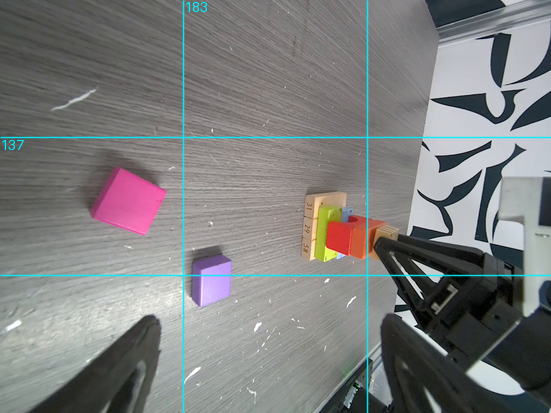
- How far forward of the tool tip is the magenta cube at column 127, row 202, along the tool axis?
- Roughly 0.059 m ahead of the tips.
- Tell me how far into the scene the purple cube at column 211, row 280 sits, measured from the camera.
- Depth: 0.183 m.
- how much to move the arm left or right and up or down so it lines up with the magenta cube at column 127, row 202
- Move 0.080 m left and 0.025 m up to align with the magenta cube at column 127, row 202.
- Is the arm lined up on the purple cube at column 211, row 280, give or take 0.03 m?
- No
